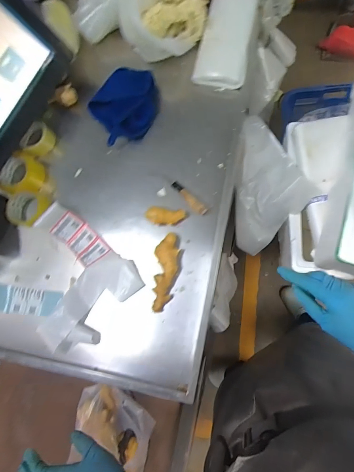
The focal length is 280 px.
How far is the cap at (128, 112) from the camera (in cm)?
71.2
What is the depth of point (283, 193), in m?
0.738
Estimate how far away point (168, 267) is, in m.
0.623
